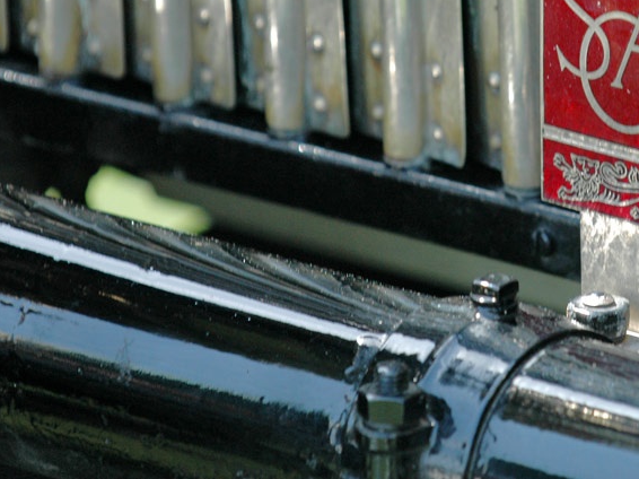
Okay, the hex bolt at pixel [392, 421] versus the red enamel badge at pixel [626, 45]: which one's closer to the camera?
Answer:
hex bolt
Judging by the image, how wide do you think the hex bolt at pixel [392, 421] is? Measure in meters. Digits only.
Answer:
0.019
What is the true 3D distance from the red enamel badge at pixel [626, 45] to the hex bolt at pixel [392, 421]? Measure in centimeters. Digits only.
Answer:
17.8
